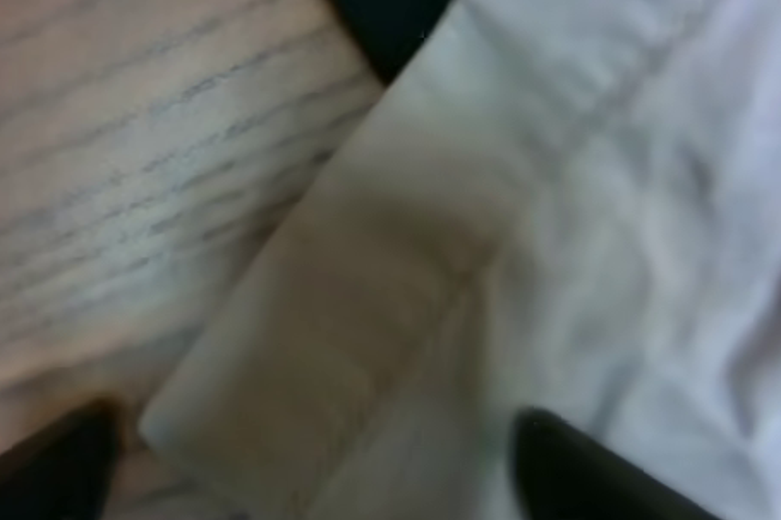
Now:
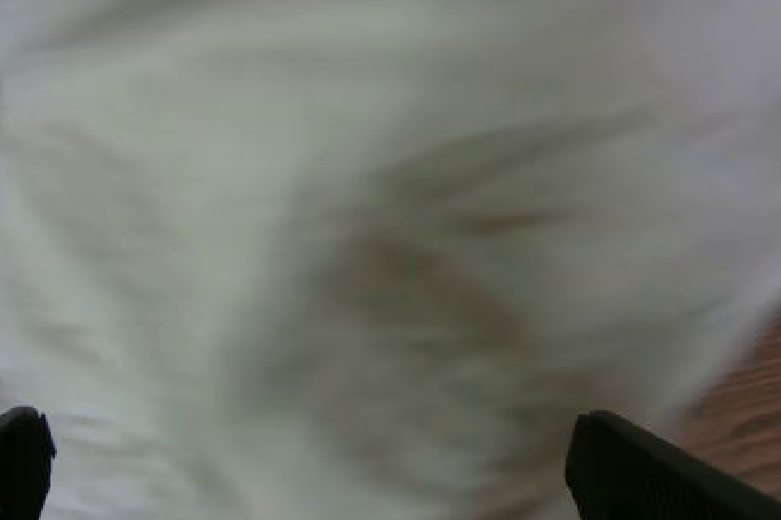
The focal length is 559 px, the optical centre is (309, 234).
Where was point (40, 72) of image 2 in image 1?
out of view
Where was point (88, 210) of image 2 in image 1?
out of view
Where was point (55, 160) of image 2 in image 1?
out of view
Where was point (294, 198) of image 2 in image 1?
out of view
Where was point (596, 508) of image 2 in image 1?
on the gripper
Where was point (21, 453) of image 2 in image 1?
on the gripper
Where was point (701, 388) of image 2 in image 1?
out of view
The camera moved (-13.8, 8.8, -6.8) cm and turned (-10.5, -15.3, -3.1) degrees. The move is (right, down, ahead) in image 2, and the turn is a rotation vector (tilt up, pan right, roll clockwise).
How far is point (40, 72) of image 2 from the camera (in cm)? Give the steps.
In image 1: out of view, so can't triangulate
Depth ≈ 22.7 cm
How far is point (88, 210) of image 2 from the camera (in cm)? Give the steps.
In image 1: out of view, so can't triangulate
Depth ≈ 23.6 cm
